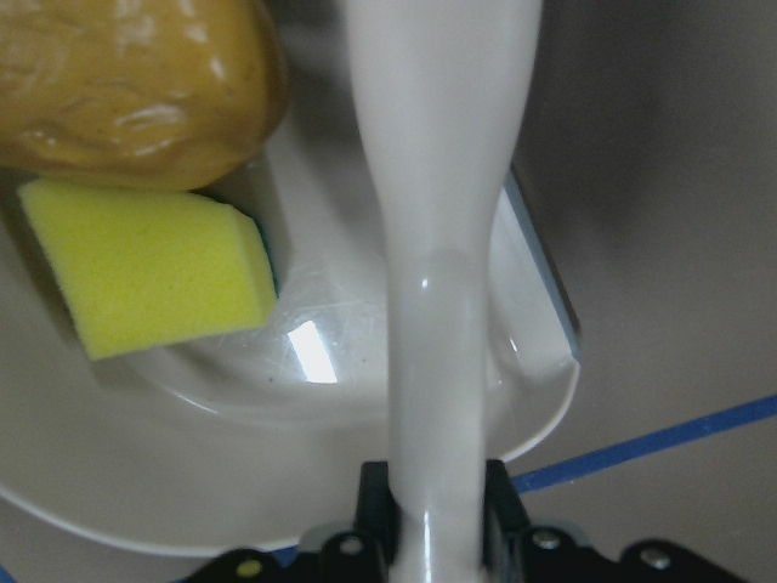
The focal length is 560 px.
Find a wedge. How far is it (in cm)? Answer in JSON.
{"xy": [158, 272], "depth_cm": 15.4}
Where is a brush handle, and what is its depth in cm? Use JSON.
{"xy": [437, 242], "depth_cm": 12.4}
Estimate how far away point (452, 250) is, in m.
0.124
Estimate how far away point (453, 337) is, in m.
0.128
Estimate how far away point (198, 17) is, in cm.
11.6
